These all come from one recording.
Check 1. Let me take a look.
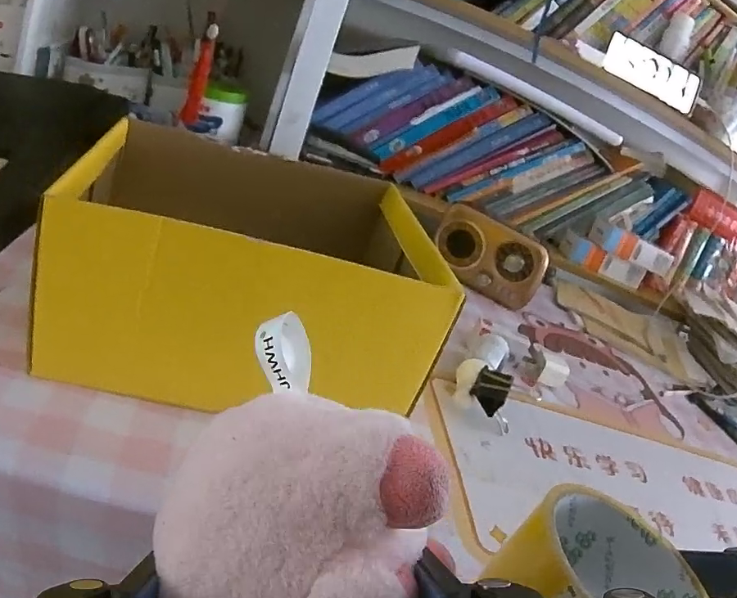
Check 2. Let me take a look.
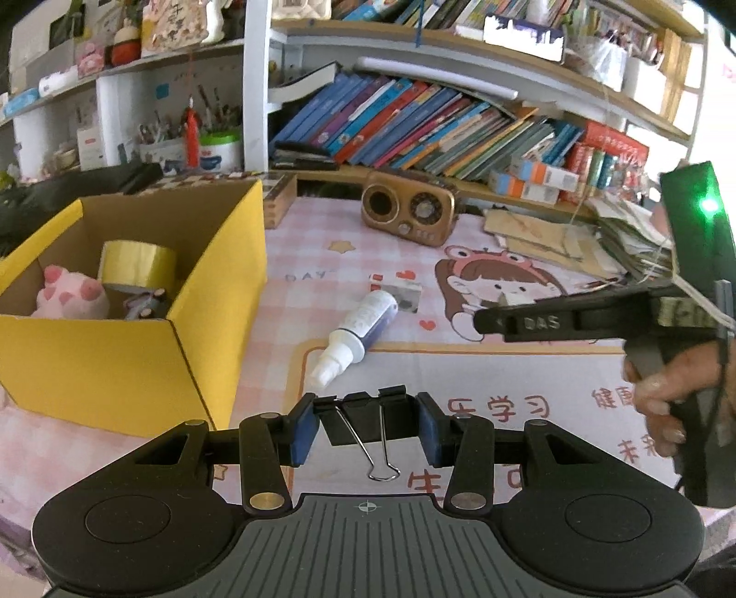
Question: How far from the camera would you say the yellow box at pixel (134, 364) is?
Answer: 5.9 inches

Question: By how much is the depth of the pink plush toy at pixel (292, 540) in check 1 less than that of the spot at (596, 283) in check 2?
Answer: 13.4 inches

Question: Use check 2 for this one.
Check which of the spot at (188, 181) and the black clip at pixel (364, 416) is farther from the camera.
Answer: the spot at (188, 181)

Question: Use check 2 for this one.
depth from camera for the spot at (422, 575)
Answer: 1.6 inches

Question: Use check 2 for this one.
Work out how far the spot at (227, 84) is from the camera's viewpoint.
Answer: 26.0 inches

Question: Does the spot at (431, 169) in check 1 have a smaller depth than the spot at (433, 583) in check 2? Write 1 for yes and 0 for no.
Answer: 0

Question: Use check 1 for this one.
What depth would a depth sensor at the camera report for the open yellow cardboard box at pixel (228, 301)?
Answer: 12.8 inches

